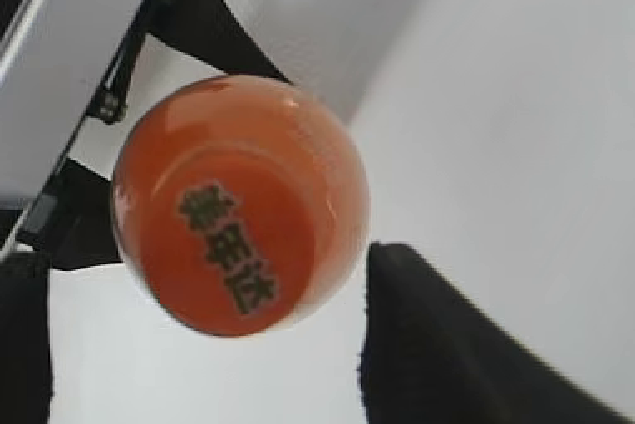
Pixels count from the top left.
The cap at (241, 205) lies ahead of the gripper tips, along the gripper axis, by 9 millimetres.
